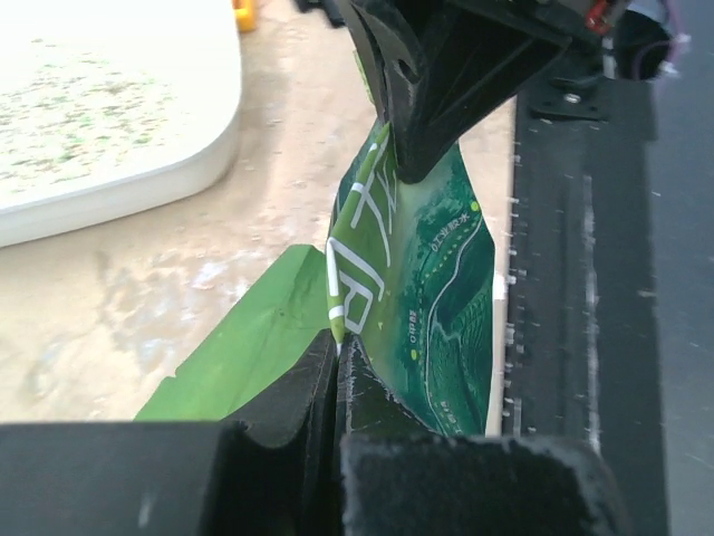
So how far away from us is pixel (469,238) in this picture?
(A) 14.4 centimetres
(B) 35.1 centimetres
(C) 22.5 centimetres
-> C
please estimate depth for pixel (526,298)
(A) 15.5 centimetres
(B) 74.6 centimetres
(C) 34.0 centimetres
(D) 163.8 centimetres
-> C
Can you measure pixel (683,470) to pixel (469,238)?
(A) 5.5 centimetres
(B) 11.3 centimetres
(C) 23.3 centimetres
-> C
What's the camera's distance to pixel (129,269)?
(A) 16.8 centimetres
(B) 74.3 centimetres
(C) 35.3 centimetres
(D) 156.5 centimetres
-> C
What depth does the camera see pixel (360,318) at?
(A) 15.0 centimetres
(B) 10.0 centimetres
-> A
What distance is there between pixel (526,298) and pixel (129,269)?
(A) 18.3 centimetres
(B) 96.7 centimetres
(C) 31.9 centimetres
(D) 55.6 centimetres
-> C
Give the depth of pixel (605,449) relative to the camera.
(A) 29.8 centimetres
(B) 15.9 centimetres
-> A
